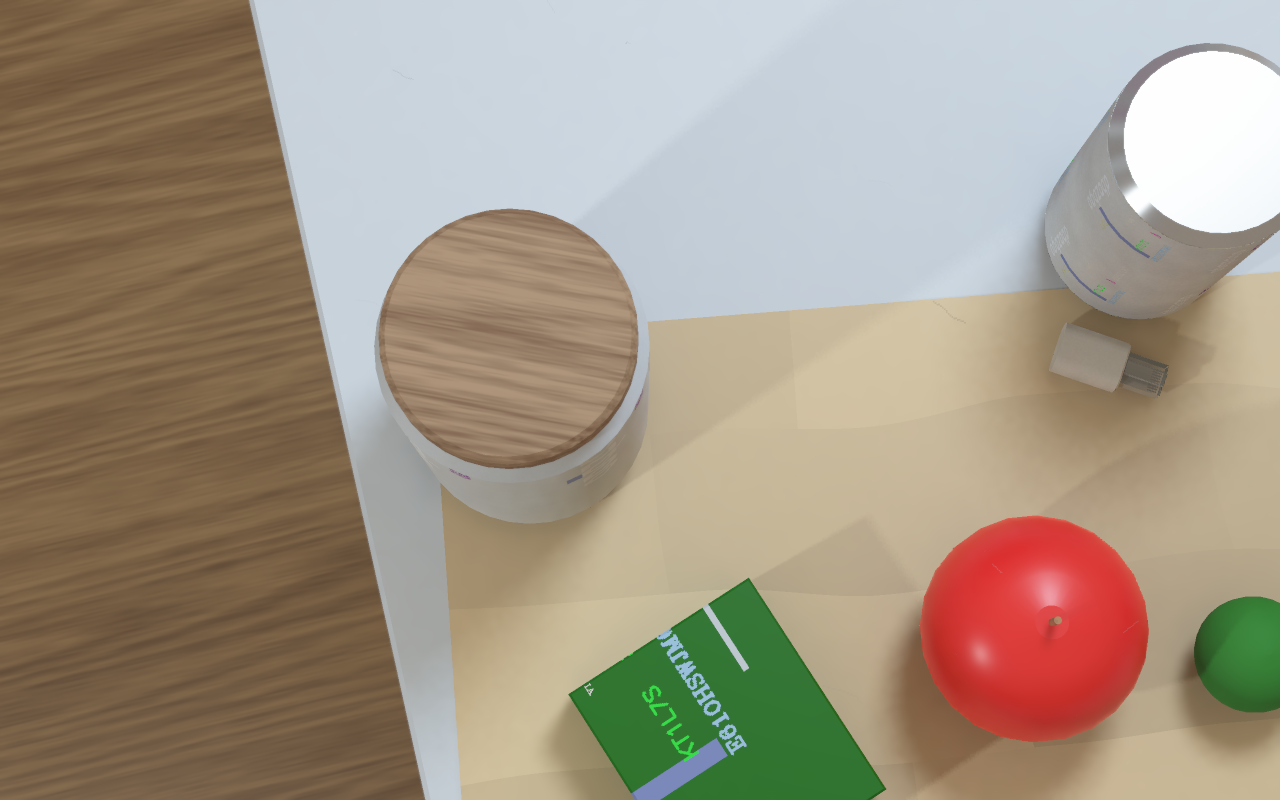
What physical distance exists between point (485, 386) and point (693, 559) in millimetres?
163

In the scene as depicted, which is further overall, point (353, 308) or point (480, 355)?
point (353, 308)

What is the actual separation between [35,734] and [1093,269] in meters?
1.00

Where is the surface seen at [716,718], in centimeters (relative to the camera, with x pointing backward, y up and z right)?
(-76.7, -10.7, 2.6)

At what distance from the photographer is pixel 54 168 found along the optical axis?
5.313 ft

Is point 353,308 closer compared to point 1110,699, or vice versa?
point 1110,699

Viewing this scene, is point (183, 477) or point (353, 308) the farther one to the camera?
point (183, 477)

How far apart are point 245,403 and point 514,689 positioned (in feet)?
2.73

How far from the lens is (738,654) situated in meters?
0.77

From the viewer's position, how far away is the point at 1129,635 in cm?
74.1

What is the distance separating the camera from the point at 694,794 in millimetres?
763

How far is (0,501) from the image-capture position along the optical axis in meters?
1.58

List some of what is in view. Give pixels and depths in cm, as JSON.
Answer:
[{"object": "jar", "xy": [517, 363], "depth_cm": 67.0}, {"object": "plug", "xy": [1105, 362], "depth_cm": 80.4}]

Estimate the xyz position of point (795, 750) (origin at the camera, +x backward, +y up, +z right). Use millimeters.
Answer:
(-766, -118, 52)

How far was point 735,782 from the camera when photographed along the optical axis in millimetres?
764

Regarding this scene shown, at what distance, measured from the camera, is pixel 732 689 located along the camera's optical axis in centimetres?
76.9

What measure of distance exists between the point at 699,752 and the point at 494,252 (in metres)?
0.20

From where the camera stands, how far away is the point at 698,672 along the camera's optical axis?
2.525 feet
